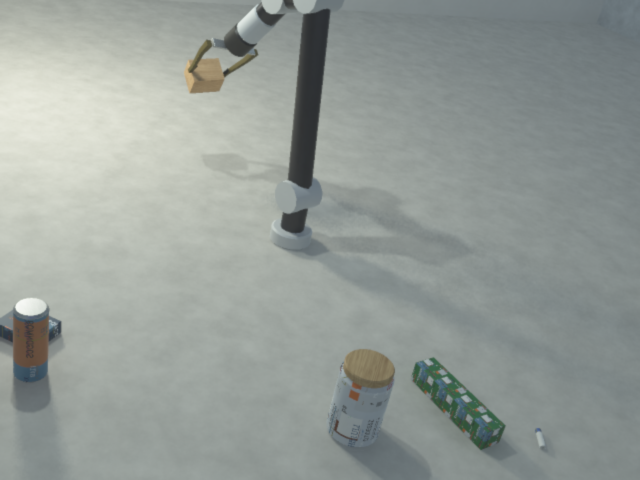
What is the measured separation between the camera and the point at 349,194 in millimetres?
2086

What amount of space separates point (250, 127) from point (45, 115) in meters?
0.574

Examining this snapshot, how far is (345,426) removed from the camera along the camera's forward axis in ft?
4.142

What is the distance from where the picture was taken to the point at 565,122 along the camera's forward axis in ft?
9.695

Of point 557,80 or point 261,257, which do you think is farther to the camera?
point 557,80

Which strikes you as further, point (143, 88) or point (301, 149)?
point (143, 88)

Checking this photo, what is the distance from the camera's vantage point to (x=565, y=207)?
227.7 centimetres

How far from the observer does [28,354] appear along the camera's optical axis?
1.241 meters

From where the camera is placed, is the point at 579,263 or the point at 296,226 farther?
the point at 579,263

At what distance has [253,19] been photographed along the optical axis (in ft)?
5.710

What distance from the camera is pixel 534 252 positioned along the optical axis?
1.998 meters

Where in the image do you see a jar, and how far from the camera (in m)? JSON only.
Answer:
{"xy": [360, 398], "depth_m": 1.229}

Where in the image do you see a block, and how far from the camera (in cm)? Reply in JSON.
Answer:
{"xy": [204, 76], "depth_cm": 188.9}

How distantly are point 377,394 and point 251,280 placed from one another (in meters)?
0.506

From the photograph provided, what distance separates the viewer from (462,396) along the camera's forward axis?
54.47 inches

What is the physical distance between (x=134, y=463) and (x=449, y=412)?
1.788 feet

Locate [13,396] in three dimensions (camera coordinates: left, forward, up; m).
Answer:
(0.480, 1.242, -0.245)

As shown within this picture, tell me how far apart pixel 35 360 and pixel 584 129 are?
2277mm

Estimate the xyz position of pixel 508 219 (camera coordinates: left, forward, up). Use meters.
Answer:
(-0.507, 2.137, 0.055)
